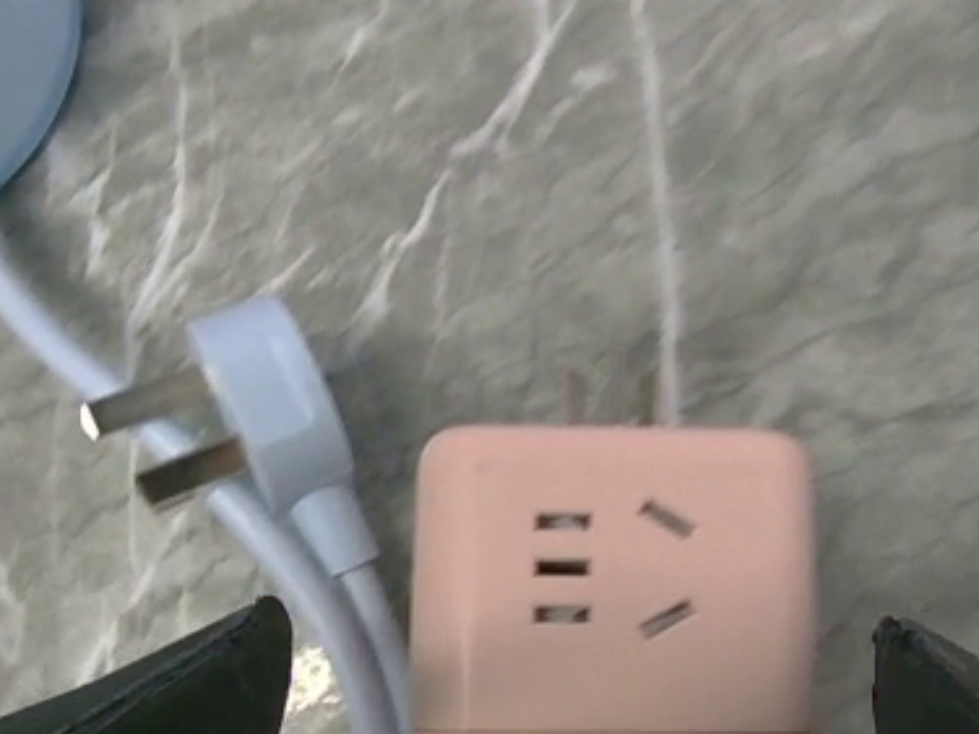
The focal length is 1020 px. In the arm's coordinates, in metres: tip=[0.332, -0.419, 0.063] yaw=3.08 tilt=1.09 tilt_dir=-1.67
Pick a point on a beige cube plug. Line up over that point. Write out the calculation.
Beige cube plug: pixel (613, 636)
Going straight down, the gripper lands at: (578, 635)
Error right in the image ≈ 0.004 m
Error up in the image ≈ -0.002 m
Image right, in the arm's axes = (cos(yaw), sin(yaw)) = (cos(3.08), sin(3.08)) = (-0.998, 0.062)
Image up, in the arm's axes = (-sin(yaw), cos(yaw)) = (-0.062, -0.998)
Move = error right × image right + error up × image up = 0.004 × (-0.998, 0.062) + (-0.002) × (-0.062, -0.998) = (-0.004, 0.002) m
Goal = tip + move = (0.332, -0.419) + (-0.004, 0.002) = (0.328, -0.417) m
Distance to move = √((-0.004)² + 0.002²) = 0.004 m
Lined up already (within 0.02 m)? 0.004 < 0.02, so yes
